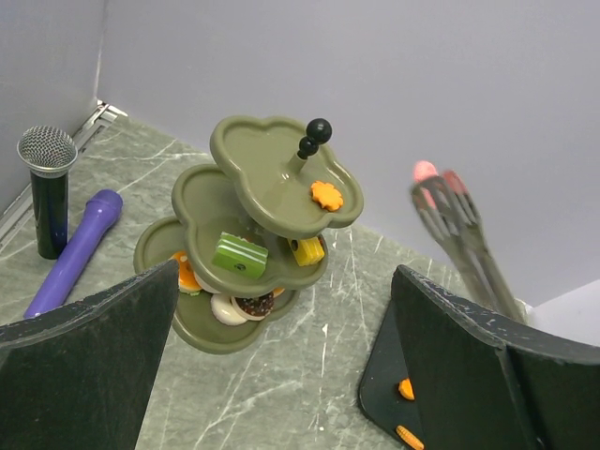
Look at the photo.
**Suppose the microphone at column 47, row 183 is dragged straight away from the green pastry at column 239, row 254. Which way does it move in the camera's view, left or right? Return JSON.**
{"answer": "left"}

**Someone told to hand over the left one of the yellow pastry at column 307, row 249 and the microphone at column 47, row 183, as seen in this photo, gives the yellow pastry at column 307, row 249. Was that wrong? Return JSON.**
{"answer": "yes"}

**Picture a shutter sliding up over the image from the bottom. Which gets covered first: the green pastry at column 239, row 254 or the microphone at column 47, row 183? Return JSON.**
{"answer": "the green pastry"}

